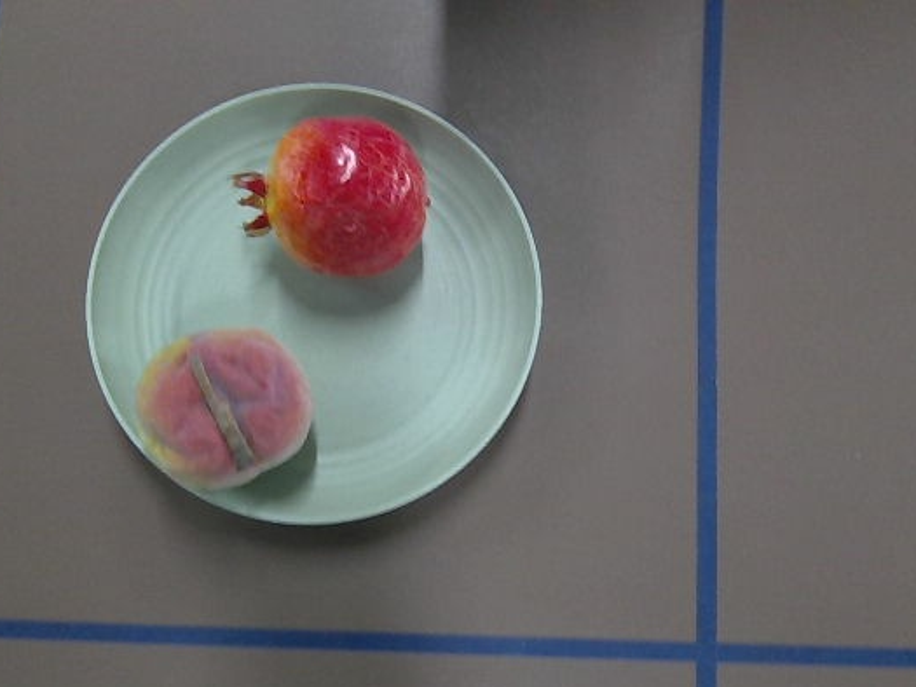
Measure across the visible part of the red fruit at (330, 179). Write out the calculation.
Physical span ≈ 7.2 cm
Endpoints: (330, 117), (330, 272)
Span in the image = 272 - 117 = 155 px
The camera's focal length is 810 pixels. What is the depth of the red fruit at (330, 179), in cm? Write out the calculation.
Distance = focal length · physical span / span in the image = 810 · 7.2 / 155 = 37.6 cm
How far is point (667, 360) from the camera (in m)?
0.425
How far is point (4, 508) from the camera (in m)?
0.425
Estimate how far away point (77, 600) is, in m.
0.420
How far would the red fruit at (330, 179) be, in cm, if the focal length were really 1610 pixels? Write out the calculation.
Distance = focal length · physical span / span in the image = 1610 · 7.2 / 155 = 74.8 cm
